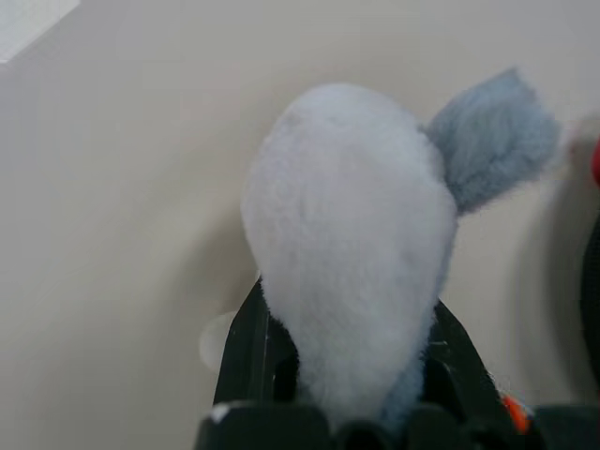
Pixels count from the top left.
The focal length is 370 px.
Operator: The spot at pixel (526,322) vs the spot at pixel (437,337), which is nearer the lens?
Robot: The spot at pixel (437,337)
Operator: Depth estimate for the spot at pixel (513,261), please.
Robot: 14 centimetres
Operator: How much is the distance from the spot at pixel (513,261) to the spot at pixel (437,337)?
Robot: 10 centimetres
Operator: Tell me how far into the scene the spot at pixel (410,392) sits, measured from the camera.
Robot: 6 centimetres
